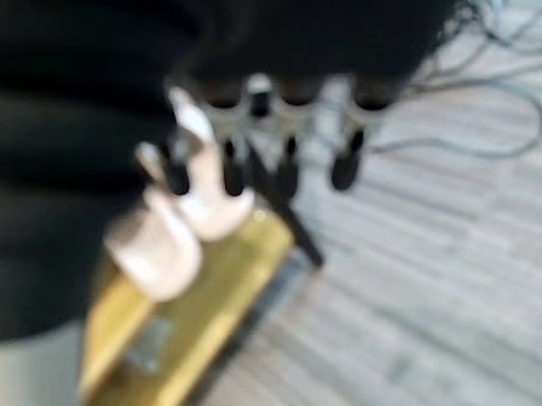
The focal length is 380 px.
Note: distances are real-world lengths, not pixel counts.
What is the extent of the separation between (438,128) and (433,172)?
0.375 ft

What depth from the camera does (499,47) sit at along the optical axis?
894 mm

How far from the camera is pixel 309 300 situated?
72.2 cm

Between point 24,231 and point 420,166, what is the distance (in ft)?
2.678

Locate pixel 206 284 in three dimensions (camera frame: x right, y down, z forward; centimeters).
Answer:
(-12.3, 15.5, 71.0)

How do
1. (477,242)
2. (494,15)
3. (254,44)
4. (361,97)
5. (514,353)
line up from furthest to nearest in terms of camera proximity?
(494,15), (477,242), (514,353), (361,97), (254,44)

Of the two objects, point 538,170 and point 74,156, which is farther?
point 538,170

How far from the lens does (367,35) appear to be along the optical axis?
0.087m

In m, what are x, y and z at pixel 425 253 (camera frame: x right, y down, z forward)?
(0.279, 0.091, 0.683)

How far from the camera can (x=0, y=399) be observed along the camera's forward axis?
9.0cm

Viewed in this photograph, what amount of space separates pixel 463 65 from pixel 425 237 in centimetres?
44.3

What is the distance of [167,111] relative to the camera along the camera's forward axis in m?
0.071

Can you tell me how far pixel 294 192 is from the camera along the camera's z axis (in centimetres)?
18.5

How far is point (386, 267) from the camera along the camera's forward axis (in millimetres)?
698

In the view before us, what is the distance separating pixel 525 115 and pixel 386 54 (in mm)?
831

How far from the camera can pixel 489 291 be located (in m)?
0.604

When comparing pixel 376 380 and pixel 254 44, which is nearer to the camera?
pixel 254 44

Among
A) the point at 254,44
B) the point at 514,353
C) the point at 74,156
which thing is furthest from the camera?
the point at 514,353

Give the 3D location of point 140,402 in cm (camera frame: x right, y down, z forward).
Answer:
(-22.1, 33.9, 60.8)

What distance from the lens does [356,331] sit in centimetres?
64.9

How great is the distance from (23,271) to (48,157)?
25 mm

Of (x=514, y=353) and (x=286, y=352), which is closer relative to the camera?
(x=514, y=353)

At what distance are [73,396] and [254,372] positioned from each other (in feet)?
2.069
